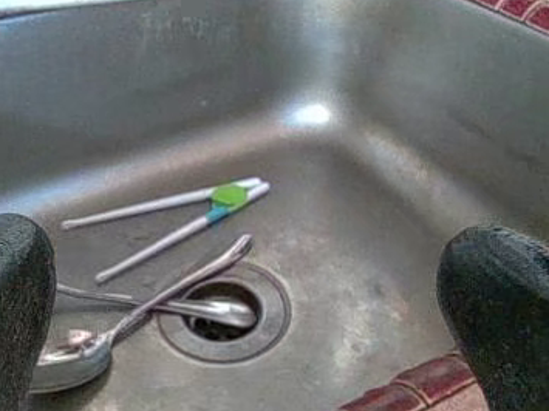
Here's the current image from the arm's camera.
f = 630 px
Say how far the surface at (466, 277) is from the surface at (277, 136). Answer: 416 mm
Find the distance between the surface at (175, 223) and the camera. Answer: 438 mm
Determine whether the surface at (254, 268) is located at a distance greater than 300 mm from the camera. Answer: Yes
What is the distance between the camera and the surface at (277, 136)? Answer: 505 mm
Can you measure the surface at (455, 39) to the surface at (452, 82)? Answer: 28 mm
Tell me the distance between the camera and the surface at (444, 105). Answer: 443 mm
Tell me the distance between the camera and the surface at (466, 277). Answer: 95 mm
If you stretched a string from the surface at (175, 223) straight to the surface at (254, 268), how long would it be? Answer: 67 mm
